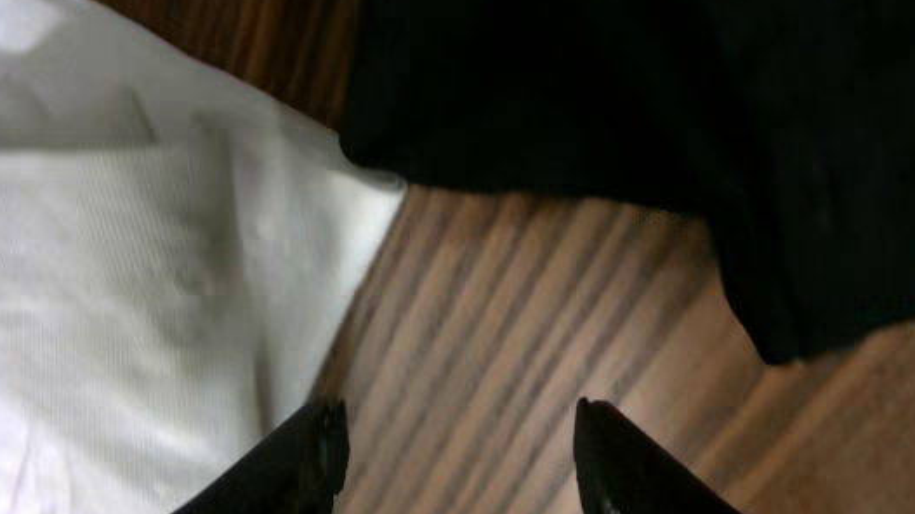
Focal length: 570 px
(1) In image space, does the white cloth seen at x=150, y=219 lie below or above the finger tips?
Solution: above
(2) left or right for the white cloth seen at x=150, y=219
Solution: left
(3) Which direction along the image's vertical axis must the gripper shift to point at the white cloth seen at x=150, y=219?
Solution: up
